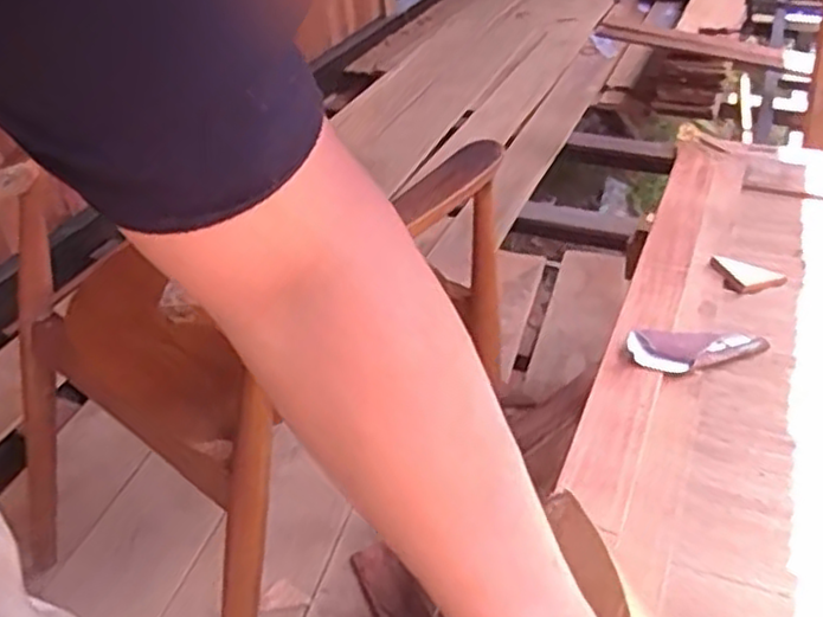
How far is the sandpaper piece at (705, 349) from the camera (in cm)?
86.8
